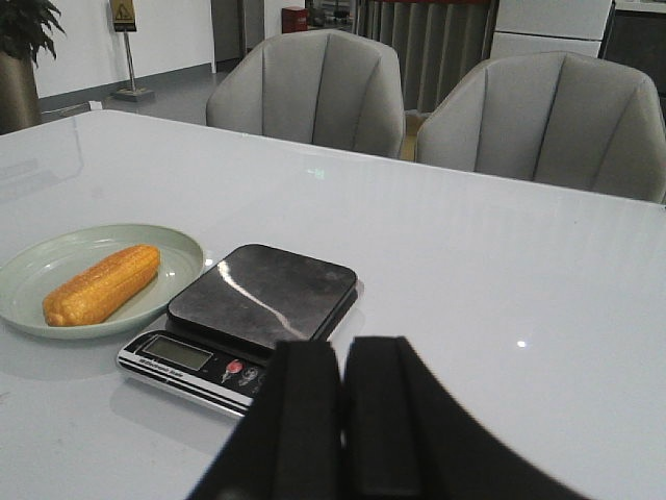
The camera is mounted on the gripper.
Estimate the true distance between the spot at pixel (278,301) and the spot at pixel (308,300). Use inches. Digits only.

1

Calculate the distance from the spot at pixel (17,140) to the spot at pixel (557,196). Use inches. Digits only.

37

Which is at a greater distance from the camera, the spot at pixel (17,140) or the spot at pixel (278,301)?

spot at pixel (17,140)

Find the distance between the spot at pixel (205,161) and the camera. Use inches. Digits only.

35

